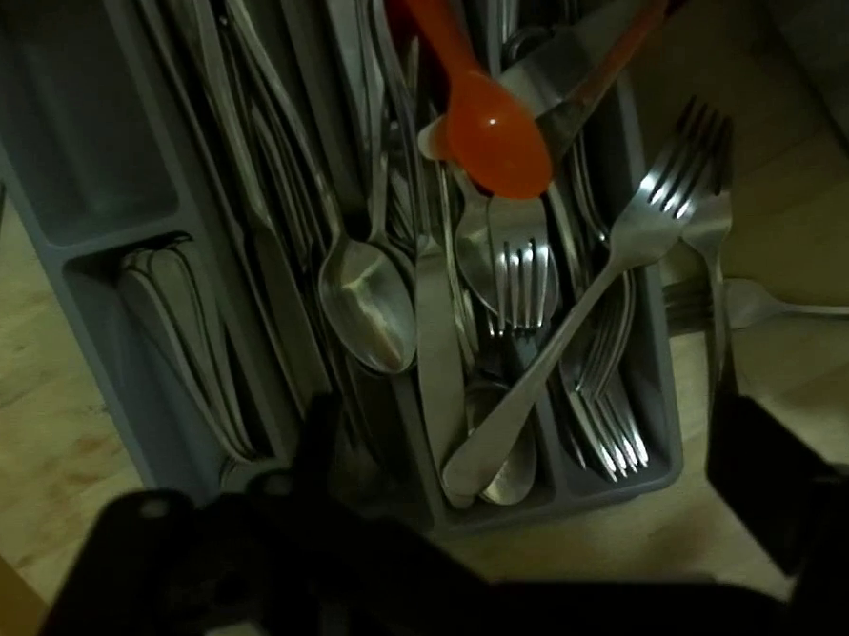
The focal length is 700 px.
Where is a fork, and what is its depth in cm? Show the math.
Pixel: (652, 222)
Edge pixels: (466, 494), (720, 115)
Size in pixels = √((720 − 466)² + (494 − 115)²) = 456 px
Actual size ≈ 20.9 cm
Distance from the camera = focal length × actual size ÷ size in pixels = 700 × 20.9 ÷ 456 = 32.1 cm
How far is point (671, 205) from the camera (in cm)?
29.5
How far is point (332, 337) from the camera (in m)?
0.336
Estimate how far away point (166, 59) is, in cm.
29.0
